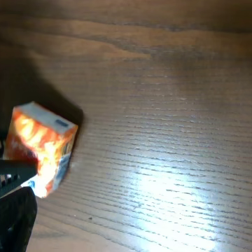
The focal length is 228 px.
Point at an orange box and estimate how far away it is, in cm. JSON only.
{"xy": [42, 143], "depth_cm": 19.0}
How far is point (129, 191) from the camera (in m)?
0.205
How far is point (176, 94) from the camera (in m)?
0.180
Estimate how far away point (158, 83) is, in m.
0.184
